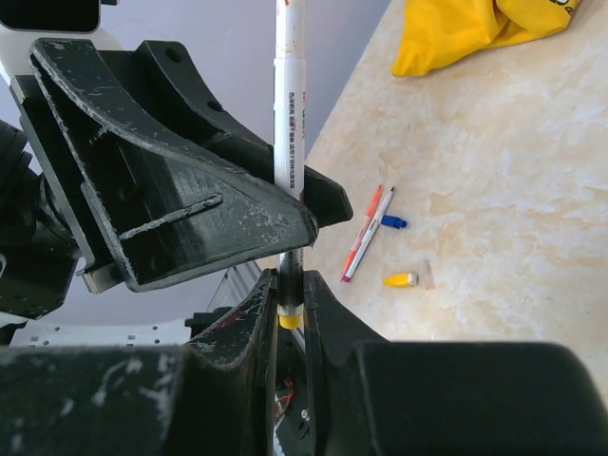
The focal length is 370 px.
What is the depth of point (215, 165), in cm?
12.2
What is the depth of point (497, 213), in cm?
35.1
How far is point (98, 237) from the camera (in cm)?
15.3
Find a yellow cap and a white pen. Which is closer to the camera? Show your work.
Yellow cap: pixel (402, 280), depth ~ 40.1 cm
White pen: pixel (383, 208), depth ~ 46.9 cm
Depths: 40.1 < 46.9
Closer: yellow cap
